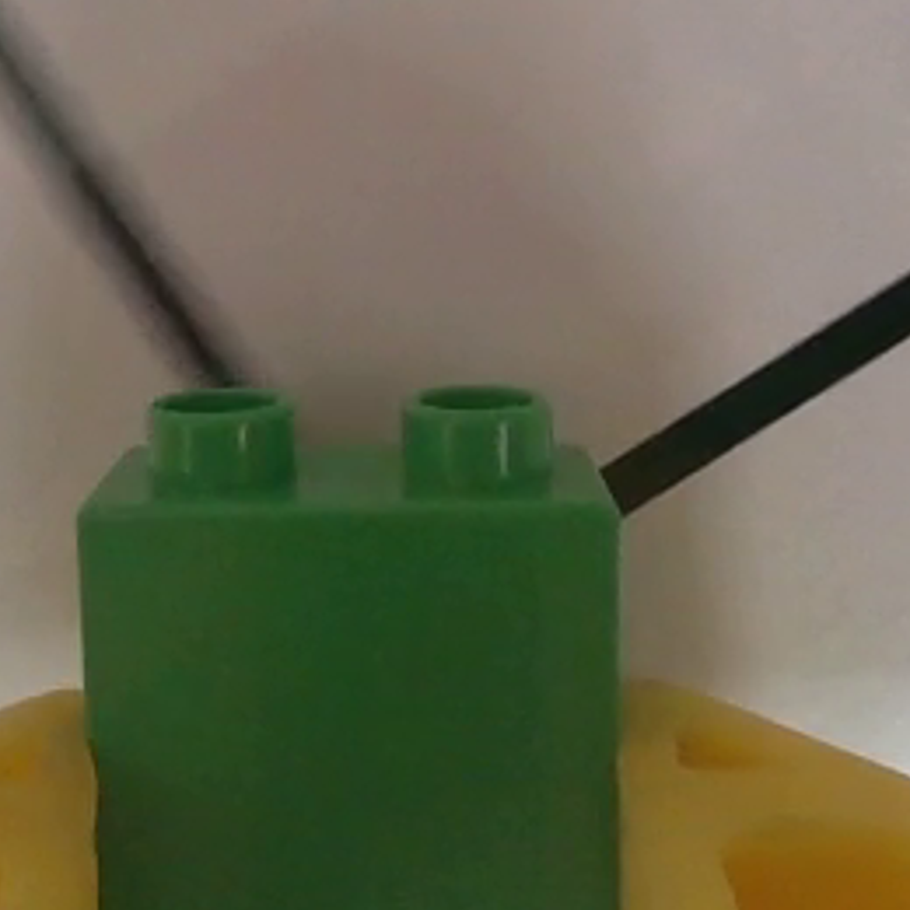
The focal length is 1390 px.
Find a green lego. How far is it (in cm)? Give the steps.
Location: (348, 649)
Endpoints: (92, 738), (617, 738)
Span in the image = 617 - 92 = 525 px
Physical span ≈ 3.0 cm
Distance = focal length · physical span / span in the image = 1390 · 3.0 / 525 = 7.9 cm
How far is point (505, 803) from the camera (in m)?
0.078
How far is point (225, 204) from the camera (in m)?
0.102
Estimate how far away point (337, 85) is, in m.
0.101
